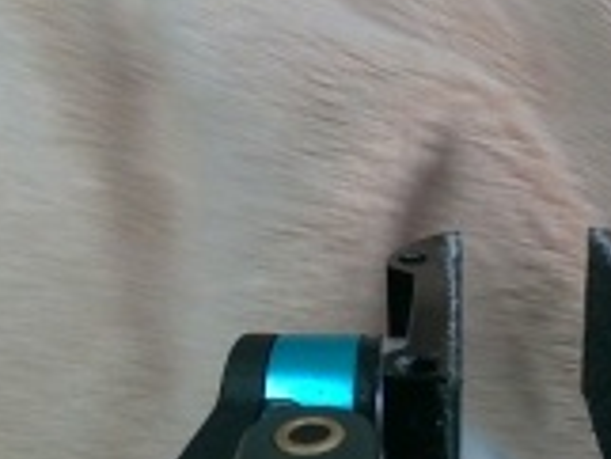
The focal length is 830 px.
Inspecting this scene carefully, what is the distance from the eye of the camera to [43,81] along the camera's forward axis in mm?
196

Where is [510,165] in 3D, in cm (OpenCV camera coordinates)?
(4.0, -1.3, 15.7)

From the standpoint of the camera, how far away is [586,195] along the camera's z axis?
155 mm

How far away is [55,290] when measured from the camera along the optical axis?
0.177m

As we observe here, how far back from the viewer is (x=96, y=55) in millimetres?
197

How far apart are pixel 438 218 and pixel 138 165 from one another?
0.068m

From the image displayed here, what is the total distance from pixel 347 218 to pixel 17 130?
81 millimetres

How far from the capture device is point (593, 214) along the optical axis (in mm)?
152

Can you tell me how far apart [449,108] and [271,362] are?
94 millimetres

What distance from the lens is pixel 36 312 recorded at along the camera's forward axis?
0.176 metres

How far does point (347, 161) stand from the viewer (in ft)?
0.523

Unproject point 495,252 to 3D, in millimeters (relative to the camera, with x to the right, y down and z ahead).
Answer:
(35, 4, 150)

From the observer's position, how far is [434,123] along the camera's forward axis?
6.31 inches

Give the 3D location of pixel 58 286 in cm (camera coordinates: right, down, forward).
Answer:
(-4.9, 1.2, 17.7)

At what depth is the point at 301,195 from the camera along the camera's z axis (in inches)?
6.30
